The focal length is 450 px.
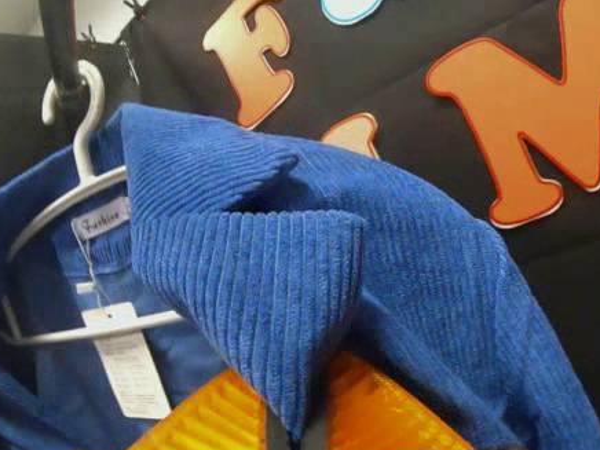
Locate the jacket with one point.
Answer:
(300, 252)

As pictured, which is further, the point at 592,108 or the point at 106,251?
the point at 592,108

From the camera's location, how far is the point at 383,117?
0.711m

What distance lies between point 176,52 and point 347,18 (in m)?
0.521

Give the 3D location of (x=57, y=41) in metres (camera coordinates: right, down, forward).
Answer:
(-0.133, -0.107, 0.192)

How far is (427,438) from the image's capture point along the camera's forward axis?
0.092 metres

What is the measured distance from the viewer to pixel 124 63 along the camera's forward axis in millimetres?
1183

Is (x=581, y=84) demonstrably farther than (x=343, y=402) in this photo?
Yes

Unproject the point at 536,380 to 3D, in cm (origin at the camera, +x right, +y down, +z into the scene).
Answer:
(8.6, 7.0, 13.9)

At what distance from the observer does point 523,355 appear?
0.470 feet

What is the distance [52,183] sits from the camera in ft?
0.837

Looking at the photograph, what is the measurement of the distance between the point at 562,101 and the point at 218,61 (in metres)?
0.746

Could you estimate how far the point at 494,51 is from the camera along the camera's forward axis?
57.1 cm

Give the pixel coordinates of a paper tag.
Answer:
[131, 362]

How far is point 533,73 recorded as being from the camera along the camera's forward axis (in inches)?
21.48

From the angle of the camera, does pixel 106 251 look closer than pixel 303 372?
No

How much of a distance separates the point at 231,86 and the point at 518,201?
659 mm

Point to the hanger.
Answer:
[87,185]

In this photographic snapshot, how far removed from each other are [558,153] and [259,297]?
593 mm

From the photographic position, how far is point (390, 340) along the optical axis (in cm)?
14.6
